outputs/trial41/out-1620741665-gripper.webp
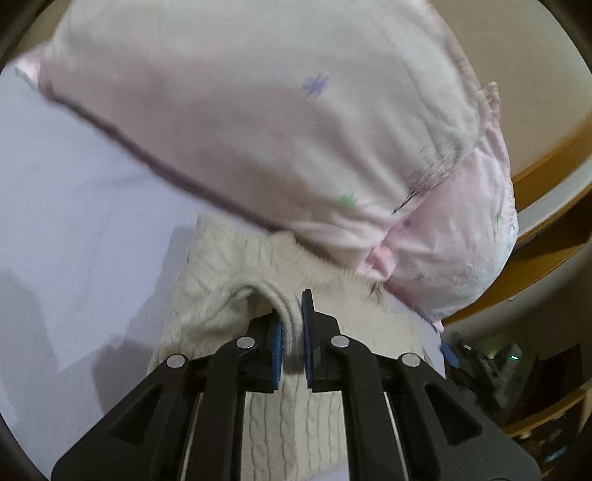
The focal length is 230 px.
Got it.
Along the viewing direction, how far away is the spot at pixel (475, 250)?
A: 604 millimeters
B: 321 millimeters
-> B
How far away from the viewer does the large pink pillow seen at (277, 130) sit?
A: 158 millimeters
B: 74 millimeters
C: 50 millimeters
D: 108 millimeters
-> A
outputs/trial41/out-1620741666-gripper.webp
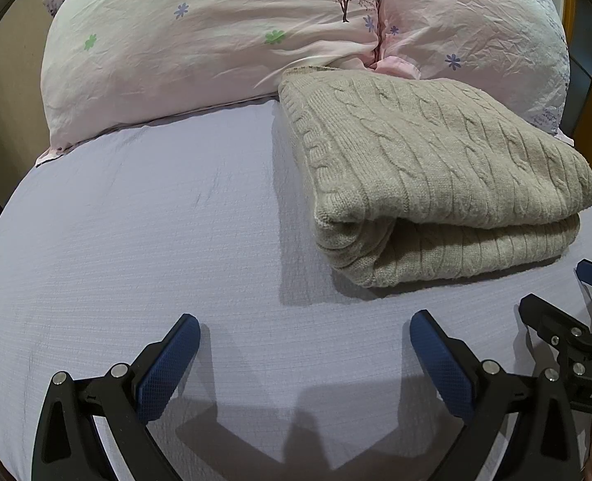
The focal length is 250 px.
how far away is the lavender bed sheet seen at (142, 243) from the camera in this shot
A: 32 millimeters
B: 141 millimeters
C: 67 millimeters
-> B
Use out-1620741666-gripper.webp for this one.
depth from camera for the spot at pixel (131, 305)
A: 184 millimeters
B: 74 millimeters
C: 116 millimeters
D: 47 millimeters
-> C
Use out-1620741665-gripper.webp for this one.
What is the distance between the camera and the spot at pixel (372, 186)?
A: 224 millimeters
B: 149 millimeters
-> A
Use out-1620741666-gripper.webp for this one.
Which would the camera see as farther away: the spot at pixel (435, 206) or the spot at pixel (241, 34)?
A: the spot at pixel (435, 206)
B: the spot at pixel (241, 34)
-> B
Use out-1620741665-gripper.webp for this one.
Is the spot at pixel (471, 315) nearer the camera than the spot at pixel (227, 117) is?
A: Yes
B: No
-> B
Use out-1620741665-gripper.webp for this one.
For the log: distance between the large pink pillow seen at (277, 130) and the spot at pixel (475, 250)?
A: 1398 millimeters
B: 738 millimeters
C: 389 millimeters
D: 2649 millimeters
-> C
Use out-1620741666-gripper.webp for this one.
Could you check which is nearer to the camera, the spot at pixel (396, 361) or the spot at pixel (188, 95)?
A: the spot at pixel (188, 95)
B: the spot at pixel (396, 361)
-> B
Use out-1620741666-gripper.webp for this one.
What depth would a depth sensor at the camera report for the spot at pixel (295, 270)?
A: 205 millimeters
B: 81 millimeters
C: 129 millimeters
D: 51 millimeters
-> C
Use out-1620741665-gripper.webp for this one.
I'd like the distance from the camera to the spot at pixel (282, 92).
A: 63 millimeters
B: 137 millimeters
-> B
